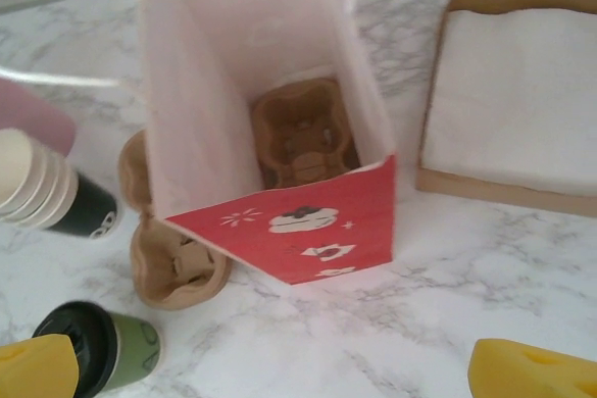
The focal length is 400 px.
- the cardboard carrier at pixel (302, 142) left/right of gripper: Right.
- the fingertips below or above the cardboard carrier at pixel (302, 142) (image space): Below.
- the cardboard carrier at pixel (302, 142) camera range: 46.8 centimeters.
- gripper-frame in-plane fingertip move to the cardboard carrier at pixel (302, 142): 3.3 centimeters to the right and 6.0 centimeters down.
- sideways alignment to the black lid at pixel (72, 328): 17.2 centimeters to the left.
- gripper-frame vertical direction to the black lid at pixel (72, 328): Down.
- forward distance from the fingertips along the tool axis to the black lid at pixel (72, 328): 19.4 centimeters.
